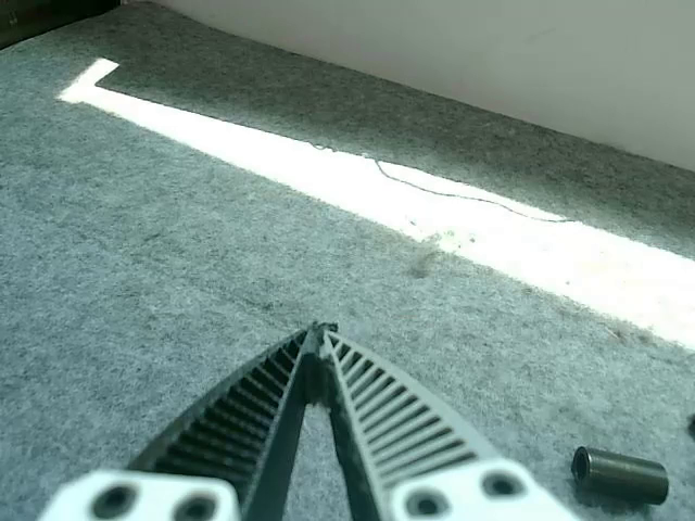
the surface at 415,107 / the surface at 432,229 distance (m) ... 0.161
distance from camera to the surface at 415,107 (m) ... 0.441
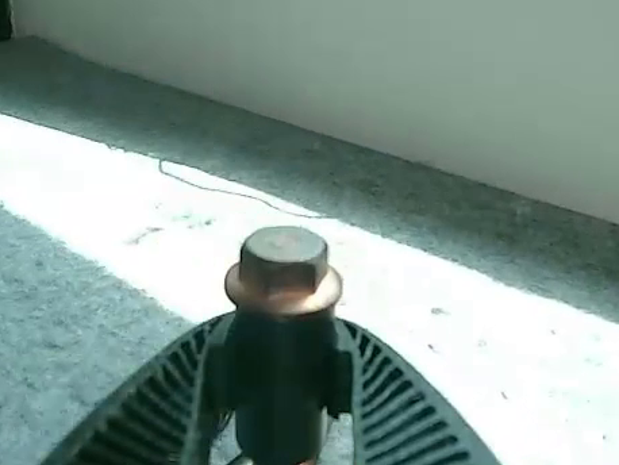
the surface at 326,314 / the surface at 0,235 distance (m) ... 0.329
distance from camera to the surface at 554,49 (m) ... 0.418
